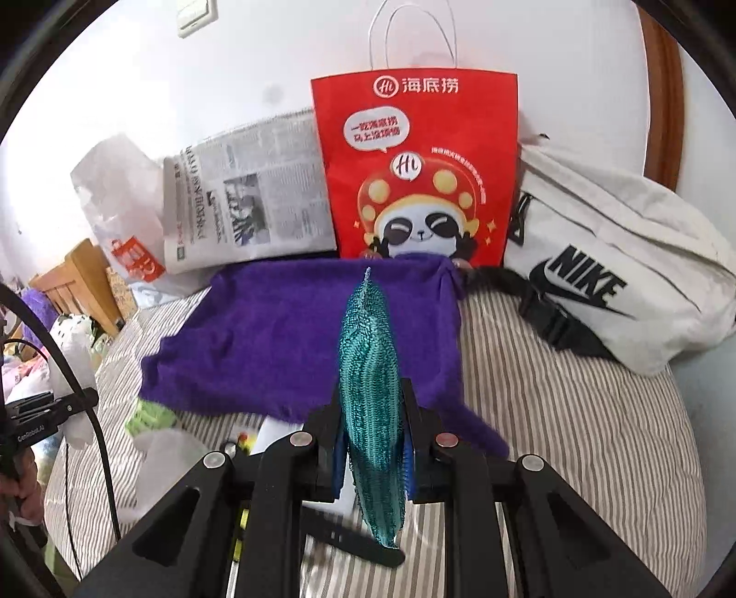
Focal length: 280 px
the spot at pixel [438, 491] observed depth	6 centimetres
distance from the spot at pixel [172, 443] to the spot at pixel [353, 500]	17 centimetres
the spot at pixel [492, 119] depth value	23 centimetres
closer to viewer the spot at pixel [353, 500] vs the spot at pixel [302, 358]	the spot at pixel [353, 500]
